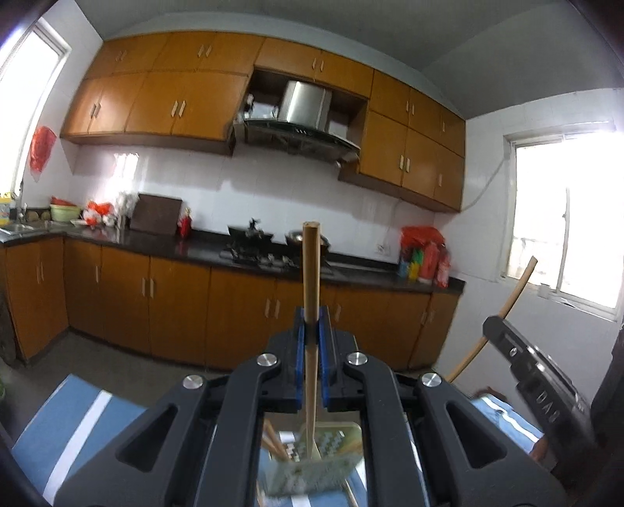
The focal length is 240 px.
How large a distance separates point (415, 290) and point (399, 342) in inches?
15.86

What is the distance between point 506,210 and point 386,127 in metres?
1.142

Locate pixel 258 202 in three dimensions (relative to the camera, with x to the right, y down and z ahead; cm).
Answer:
(-39.8, -39.3, 175.5)

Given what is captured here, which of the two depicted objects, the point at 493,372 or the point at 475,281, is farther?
the point at 475,281

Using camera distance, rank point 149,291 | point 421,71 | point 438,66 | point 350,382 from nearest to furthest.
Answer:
point 350,382, point 149,291, point 438,66, point 421,71

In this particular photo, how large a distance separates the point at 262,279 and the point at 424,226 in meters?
1.596

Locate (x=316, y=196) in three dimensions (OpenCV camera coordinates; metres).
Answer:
(0.037, -0.458, 1.862)

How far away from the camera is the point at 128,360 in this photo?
3.528 feet

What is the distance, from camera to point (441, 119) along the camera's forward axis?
1.671 meters

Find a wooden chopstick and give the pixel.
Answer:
[311, 268]

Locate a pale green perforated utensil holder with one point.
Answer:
(323, 461)

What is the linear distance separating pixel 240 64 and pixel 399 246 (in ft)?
6.606

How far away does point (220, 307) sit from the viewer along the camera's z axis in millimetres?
1251

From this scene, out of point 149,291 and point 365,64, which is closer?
point 149,291

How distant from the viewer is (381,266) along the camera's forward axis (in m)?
2.066

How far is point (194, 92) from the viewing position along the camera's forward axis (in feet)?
3.851

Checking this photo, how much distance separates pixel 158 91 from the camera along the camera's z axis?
1097 mm

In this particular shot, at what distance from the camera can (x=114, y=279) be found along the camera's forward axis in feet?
3.458

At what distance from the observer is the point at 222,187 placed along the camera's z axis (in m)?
1.668
